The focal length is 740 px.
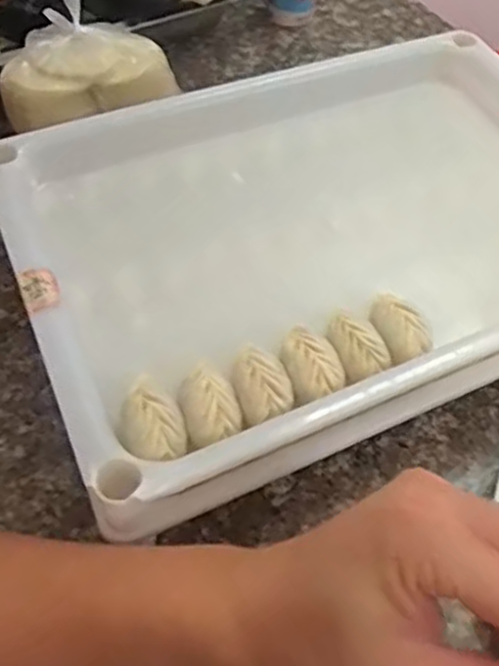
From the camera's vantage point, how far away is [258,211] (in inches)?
18.40

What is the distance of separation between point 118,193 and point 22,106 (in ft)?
0.405

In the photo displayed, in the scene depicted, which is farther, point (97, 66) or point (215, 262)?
point (97, 66)

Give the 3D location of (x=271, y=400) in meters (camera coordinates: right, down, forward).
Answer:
(0.011, 0.032, 0.366)

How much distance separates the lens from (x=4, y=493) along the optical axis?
1.398 feet

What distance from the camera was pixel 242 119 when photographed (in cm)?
51.1

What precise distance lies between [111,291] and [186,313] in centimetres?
4.6

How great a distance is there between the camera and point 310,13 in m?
0.689

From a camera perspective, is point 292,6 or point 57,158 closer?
point 57,158

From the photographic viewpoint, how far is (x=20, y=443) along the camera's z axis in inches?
17.41

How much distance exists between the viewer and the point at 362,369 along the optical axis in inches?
15.02

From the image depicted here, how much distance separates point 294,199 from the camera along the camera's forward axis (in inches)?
18.46

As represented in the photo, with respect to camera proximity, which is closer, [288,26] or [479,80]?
[479,80]

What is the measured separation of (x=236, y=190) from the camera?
48.1 cm

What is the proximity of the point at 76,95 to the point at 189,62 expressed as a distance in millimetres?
153

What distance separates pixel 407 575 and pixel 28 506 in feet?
0.761

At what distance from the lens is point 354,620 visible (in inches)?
10.73

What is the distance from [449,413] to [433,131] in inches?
8.22

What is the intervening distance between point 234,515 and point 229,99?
0.910 ft

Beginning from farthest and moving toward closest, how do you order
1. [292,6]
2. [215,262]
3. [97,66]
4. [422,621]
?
1. [292,6]
2. [97,66]
3. [215,262]
4. [422,621]

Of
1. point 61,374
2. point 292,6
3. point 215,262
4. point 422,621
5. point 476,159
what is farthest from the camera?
point 292,6

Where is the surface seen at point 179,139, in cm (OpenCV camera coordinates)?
(-4.8, -13.4, 50.2)

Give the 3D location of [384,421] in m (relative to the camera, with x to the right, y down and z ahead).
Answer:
(0.074, 0.048, 0.401)
